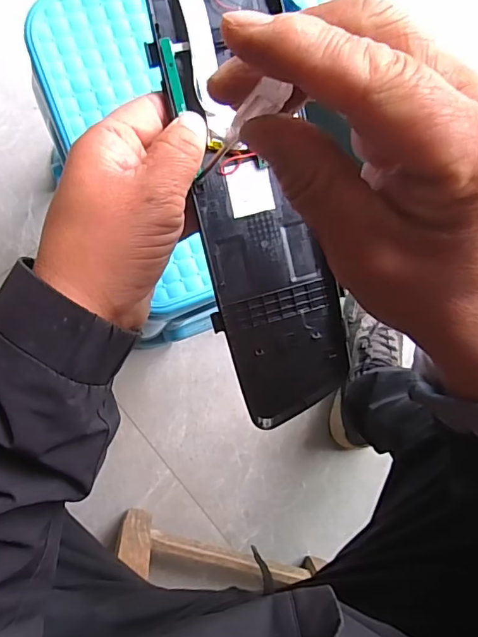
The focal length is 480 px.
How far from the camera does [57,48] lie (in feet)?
1.169

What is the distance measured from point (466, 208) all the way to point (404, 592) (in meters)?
0.358

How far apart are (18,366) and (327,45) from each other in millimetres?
173

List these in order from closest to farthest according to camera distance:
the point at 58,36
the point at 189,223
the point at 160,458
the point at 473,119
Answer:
the point at 473,119, the point at 189,223, the point at 58,36, the point at 160,458

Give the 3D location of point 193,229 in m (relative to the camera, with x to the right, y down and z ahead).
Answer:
(-0.027, -0.051, 0.271)

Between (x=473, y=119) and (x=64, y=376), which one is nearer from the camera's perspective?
(x=473, y=119)

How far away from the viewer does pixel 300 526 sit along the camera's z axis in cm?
90.1

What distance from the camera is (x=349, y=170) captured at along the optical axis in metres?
0.167

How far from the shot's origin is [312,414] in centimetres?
88.8

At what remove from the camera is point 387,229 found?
16.7 centimetres

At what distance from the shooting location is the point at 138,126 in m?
0.246

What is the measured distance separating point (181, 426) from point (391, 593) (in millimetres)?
507

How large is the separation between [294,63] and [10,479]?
0.683 feet

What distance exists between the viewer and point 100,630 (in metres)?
0.348

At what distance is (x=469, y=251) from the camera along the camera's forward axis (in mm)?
161

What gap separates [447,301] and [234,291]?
0.130 m

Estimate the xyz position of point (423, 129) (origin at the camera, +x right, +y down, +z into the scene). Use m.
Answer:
(0.051, -0.053, 0.141)

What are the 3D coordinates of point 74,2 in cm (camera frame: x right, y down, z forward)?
(-12.7, -24.2, 35.5)

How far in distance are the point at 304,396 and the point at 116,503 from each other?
0.658 m

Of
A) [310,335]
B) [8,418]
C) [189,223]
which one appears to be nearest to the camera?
[8,418]

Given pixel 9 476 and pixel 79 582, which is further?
pixel 79 582

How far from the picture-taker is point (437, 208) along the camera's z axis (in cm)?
15.6

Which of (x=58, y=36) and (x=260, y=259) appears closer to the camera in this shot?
(x=260, y=259)
